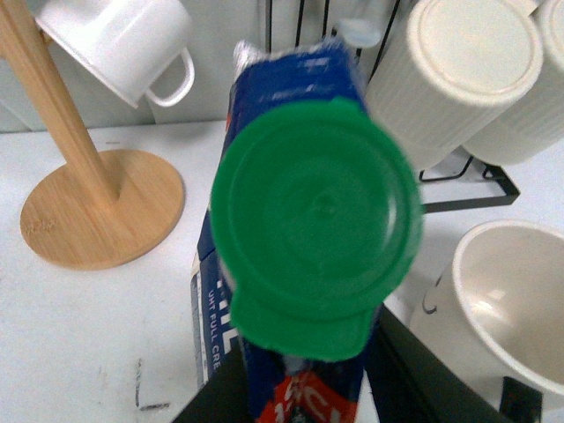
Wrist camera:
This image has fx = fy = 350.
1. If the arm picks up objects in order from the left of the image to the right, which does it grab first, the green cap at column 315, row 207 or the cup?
the green cap
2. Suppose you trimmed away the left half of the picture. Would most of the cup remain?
yes
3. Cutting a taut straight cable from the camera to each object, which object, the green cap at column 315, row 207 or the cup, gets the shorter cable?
the green cap
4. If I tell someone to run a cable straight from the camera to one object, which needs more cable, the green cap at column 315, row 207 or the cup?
the cup
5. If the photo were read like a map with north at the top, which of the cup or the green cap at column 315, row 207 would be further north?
the green cap
